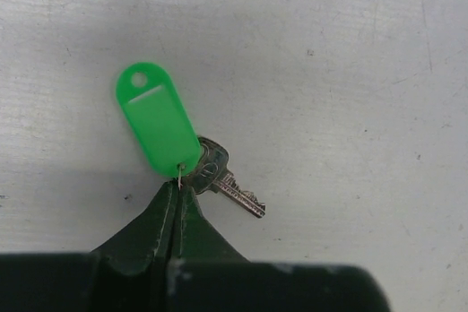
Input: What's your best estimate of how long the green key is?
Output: 49 mm.
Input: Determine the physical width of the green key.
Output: 22 mm.
